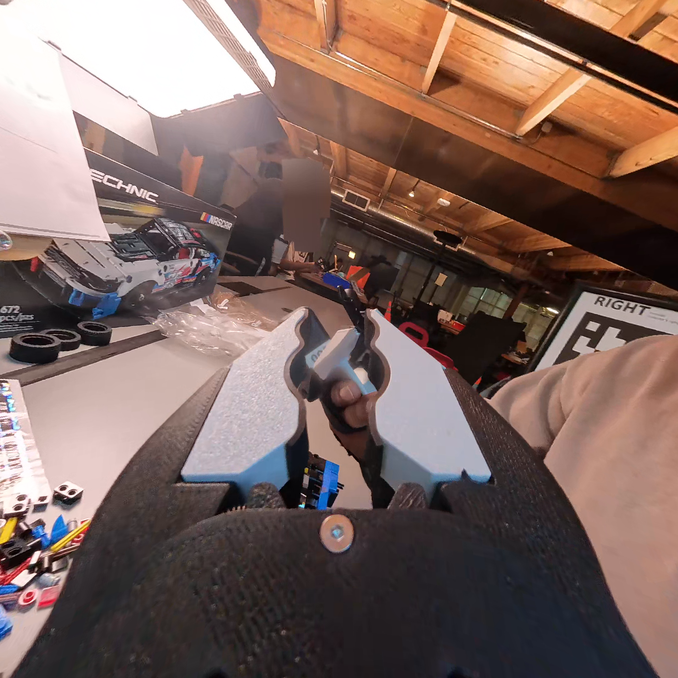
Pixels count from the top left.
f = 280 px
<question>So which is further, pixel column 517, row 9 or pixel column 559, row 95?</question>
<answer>Pixel column 559, row 95</answer>
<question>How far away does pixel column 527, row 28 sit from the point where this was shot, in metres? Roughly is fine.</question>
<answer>2.0 m</answer>
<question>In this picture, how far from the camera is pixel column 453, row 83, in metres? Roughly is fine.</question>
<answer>3.4 m</answer>
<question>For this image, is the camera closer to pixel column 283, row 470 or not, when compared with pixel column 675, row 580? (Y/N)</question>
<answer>Y</answer>
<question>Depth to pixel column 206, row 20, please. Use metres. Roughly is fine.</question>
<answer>0.3 m</answer>
